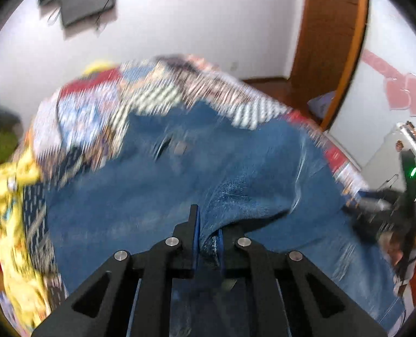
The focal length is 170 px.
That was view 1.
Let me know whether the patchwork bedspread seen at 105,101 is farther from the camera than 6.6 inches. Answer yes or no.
Yes.

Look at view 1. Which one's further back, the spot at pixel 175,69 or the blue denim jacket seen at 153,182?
The spot at pixel 175,69.

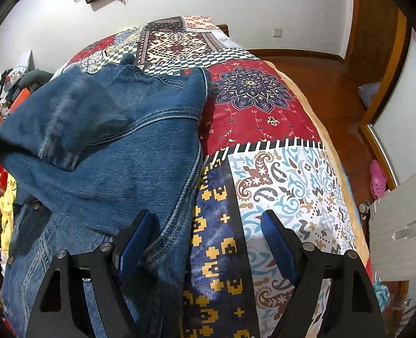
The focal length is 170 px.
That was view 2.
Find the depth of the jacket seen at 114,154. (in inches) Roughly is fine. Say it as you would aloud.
Six inches.

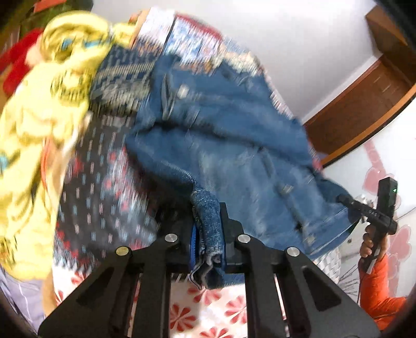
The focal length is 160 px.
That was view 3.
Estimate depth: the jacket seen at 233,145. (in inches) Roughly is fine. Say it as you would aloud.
Eleven inches.

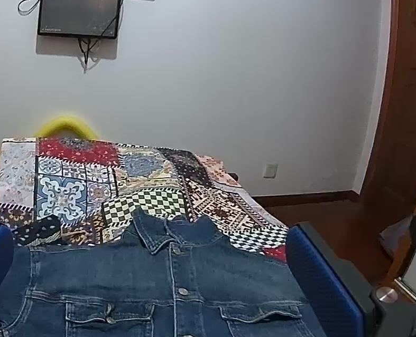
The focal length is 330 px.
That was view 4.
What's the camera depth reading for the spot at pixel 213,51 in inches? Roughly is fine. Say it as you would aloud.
Sixty-six inches.

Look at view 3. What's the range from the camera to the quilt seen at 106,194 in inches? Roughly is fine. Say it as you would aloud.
Seven inches.

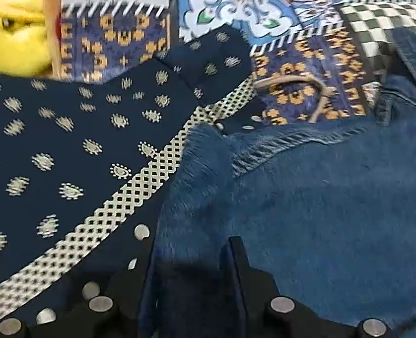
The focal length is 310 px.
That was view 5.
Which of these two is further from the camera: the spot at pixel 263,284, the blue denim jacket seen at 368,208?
The blue denim jacket seen at 368,208.

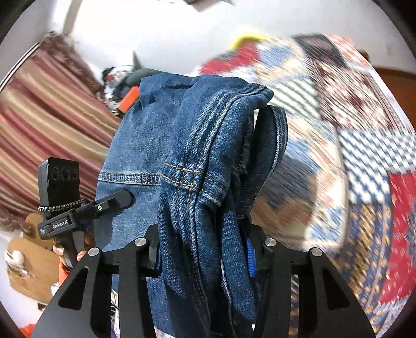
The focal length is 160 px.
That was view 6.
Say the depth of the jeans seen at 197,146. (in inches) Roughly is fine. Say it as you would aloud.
Three inches.

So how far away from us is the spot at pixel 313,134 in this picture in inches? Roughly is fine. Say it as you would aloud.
Eight inches.

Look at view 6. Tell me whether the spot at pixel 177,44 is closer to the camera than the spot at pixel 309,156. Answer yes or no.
No.

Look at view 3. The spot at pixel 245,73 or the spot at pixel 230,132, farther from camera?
The spot at pixel 245,73.

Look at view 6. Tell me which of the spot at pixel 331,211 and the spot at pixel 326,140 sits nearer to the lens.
The spot at pixel 331,211.

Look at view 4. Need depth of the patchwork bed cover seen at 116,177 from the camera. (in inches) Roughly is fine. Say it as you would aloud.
Thirty-four inches.

